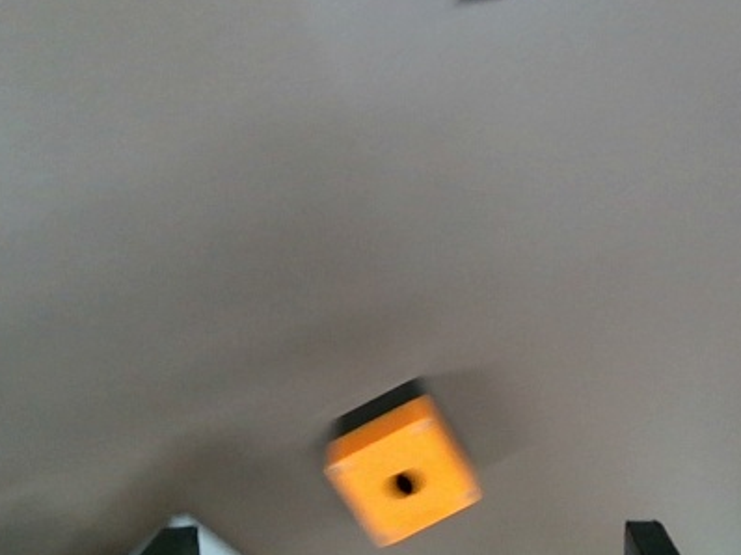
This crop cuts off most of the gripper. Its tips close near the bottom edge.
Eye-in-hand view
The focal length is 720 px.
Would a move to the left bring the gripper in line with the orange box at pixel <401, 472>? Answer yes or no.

Yes.

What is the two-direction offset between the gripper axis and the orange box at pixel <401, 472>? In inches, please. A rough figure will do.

1 to the left, 5 down

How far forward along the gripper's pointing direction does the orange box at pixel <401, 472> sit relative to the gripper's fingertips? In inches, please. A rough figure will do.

13

